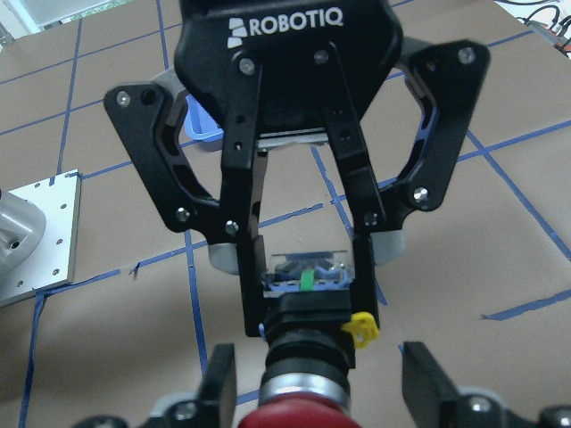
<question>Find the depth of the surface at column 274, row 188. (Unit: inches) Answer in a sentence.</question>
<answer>From the lens, the surface at column 274, row 188 is about 26.5 inches away.</answer>
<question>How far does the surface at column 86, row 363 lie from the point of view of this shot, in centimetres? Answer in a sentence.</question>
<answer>In this image, the depth of the surface at column 86, row 363 is roughly 55.4 centimetres.</answer>
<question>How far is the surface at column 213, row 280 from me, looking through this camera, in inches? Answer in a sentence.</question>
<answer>Seen from the camera, the surface at column 213, row 280 lies at a depth of 23.3 inches.</answer>
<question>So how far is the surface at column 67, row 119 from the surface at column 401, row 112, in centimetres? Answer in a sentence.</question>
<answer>Going straight from the surface at column 67, row 119 to the surface at column 401, row 112 covers 70.9 centimetres.</answer>
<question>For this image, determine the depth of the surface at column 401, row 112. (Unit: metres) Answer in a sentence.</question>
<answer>Along the camera's viewing axis, the surface at column 401, row 112 is 0.721 metres out.</answer>
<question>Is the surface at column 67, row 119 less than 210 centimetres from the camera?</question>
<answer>Yes</answer>
